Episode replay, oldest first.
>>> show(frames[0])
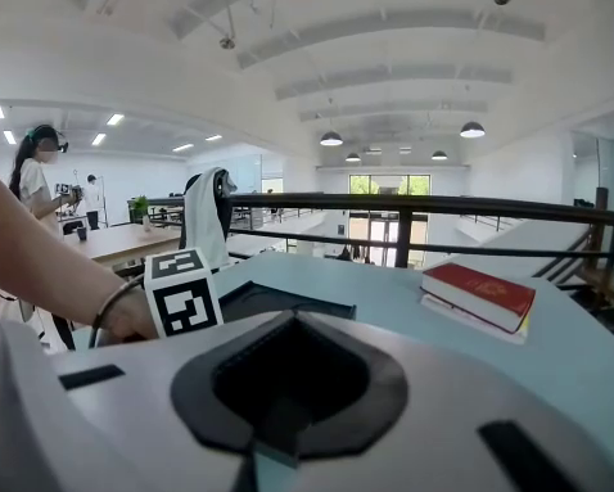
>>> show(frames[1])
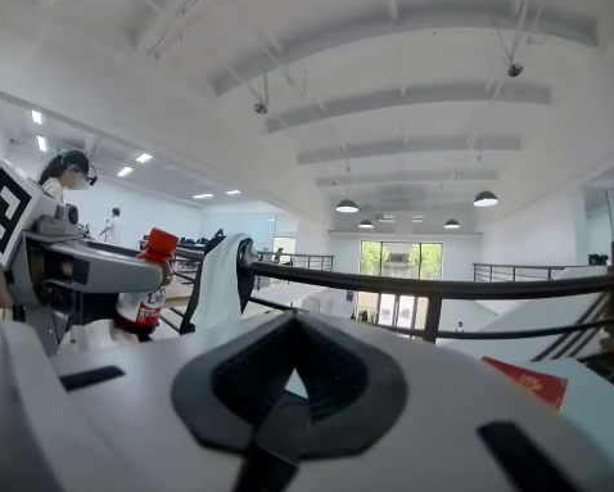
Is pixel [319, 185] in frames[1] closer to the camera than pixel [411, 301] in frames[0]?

Nope.

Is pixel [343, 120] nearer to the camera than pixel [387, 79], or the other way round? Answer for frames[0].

Pixel [387, 79].

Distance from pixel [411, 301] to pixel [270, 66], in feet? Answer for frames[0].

~15.9 feet.

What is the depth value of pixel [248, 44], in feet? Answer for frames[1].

~5.7 feet.

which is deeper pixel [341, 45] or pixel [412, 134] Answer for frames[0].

Pixel [412, 134].

